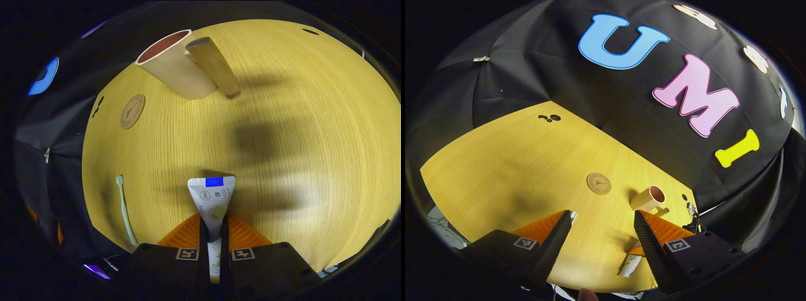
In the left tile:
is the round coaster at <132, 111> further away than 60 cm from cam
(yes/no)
no

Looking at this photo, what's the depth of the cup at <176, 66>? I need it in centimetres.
about 11.1 cm

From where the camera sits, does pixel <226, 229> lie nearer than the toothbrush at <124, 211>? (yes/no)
yes

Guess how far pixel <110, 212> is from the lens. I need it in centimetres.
about 25.9 cm

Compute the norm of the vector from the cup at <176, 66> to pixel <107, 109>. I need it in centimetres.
about 43.5 cm

